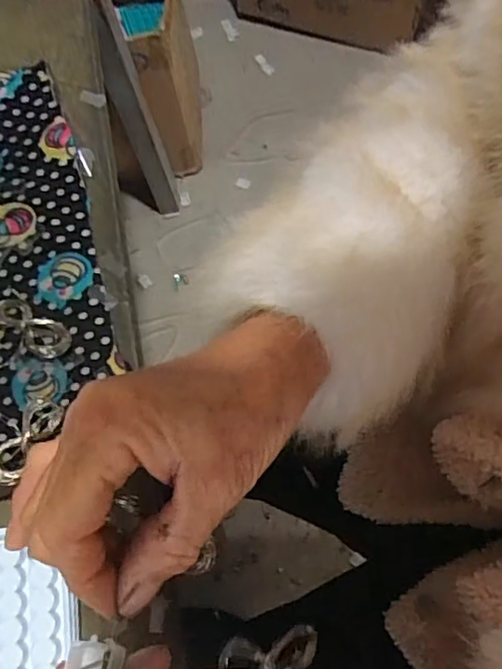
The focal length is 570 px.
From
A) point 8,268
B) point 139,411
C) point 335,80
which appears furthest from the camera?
point 335,80

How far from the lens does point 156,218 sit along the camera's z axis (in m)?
1.221

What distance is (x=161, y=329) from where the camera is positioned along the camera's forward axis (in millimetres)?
1115

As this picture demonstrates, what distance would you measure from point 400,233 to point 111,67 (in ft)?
2.692

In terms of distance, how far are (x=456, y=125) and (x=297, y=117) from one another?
1081 mm

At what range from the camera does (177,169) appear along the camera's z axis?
1.202 meters

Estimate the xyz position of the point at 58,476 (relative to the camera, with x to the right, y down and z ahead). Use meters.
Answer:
(-0.065, 0.048, 0.189)

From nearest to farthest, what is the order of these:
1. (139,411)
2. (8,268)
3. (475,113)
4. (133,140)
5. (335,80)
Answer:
1. (139,411)
2. (475,113)
3. (8,268)
4. (133,140)
5. (335,80)

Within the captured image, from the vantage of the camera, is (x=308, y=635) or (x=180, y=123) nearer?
(x=308, y=635)

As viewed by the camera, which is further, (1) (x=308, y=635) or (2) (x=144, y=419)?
(1) (x=308, y=635)

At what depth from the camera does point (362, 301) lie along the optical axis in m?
0.228

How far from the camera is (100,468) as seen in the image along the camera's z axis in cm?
18.5

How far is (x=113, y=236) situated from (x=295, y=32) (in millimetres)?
1147

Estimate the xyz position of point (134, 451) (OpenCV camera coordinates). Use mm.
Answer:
(-39, 40, 190)

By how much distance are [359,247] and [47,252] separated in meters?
0.197

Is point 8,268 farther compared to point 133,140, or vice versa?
point 133,140

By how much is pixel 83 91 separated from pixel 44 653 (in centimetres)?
33.1

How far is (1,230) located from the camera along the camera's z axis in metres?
0.358

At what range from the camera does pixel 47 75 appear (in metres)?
0.401

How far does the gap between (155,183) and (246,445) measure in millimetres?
1036

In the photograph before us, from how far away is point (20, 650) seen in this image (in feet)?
0.831

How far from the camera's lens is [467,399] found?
293mm

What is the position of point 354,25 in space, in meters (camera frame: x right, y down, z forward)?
(0.215, -0.624, 1.297)
